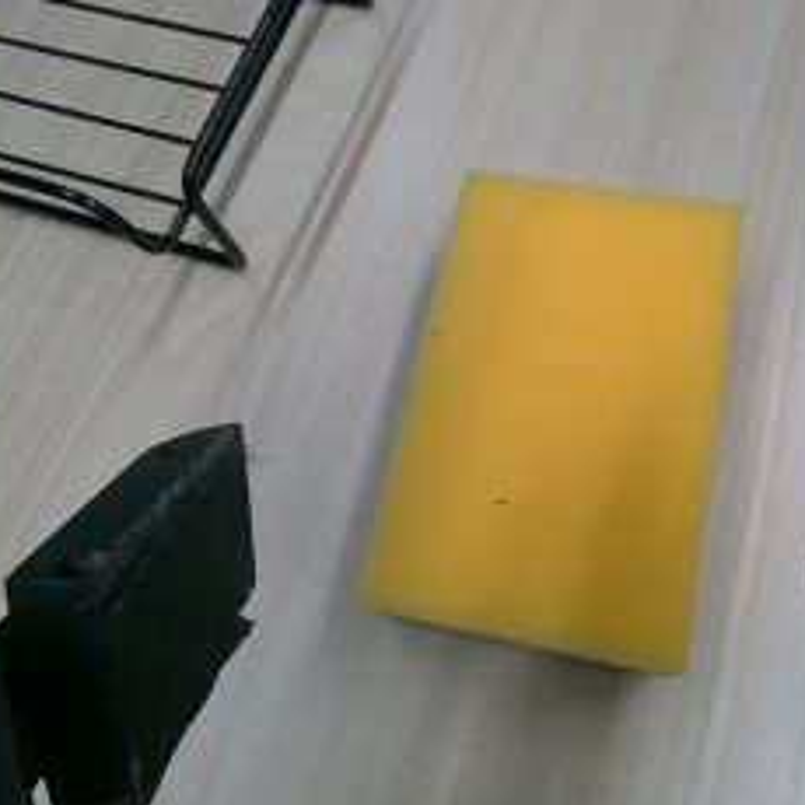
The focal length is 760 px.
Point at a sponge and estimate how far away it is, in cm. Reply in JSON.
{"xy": [561, 411], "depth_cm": 16.5}
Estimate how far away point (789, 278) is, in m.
0.207
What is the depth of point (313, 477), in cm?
20.1
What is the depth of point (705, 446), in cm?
16.0
